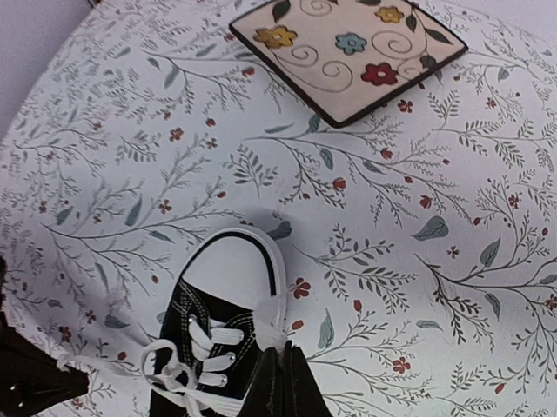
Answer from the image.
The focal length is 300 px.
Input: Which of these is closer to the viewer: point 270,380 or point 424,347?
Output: point 270,380
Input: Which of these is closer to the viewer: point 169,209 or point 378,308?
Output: point 378,308
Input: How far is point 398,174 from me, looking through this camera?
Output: ~0.246 m
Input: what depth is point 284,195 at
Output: ~0.254 m
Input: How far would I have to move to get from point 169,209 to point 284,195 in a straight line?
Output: ~0.108 m
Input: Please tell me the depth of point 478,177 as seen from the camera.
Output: ~0.234 m
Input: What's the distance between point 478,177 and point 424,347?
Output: ~0.160 m
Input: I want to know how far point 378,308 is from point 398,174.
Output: ~0.116 m
